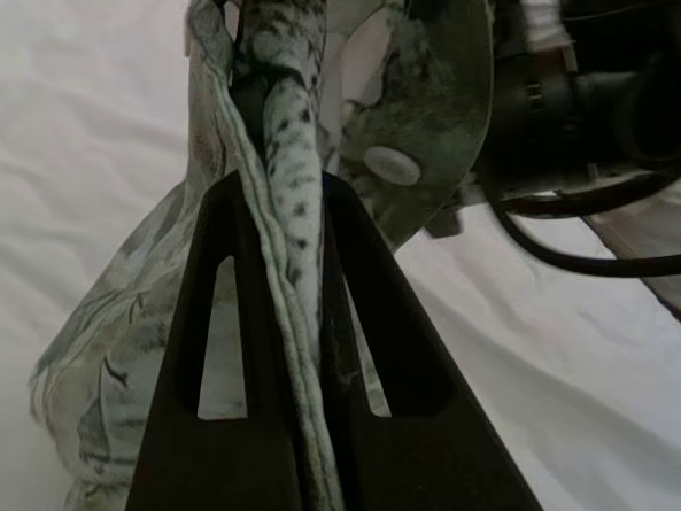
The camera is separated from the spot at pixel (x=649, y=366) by 23.5 inches.
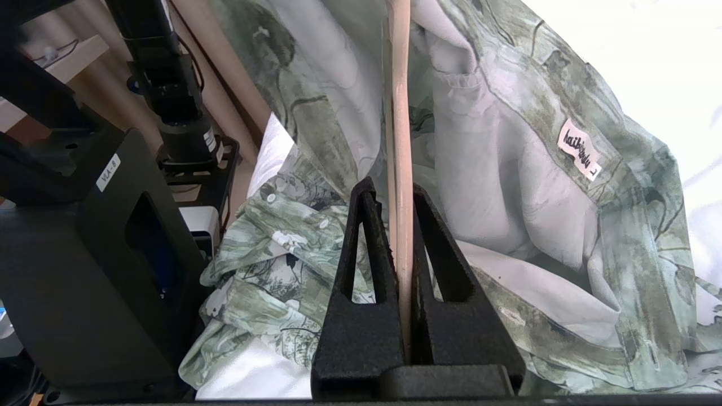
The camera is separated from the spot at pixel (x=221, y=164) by 27.3 inches.
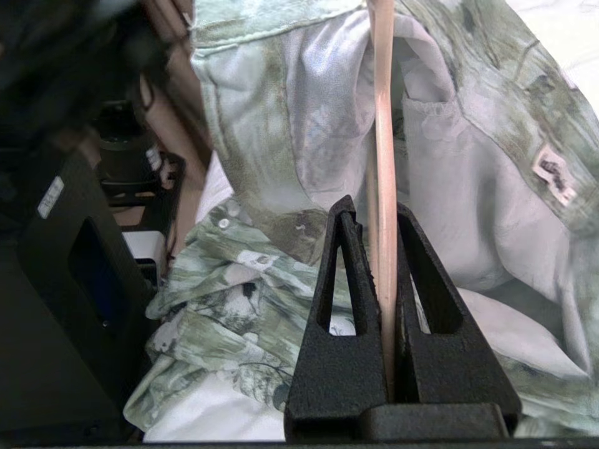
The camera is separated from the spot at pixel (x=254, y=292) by 15.9 inches.
